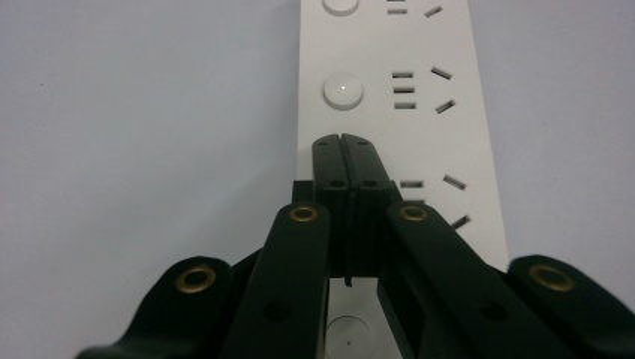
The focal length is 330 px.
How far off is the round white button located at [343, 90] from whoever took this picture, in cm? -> Approximately 12.1cm.
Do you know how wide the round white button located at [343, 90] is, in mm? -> It measures about 14mm.
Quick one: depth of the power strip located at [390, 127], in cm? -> 11.7cm, roughly.
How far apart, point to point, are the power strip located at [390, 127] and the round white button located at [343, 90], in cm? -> I get 2.2cm.
